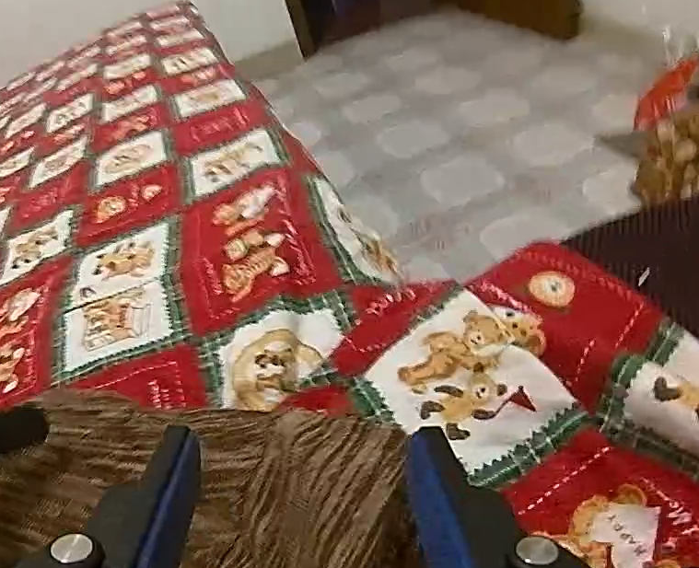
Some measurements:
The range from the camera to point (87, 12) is 1.82 metres.
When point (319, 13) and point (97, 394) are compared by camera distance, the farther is point (319, 13).
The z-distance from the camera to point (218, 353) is 0.28 metres.
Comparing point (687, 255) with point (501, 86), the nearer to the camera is point (687, 255).
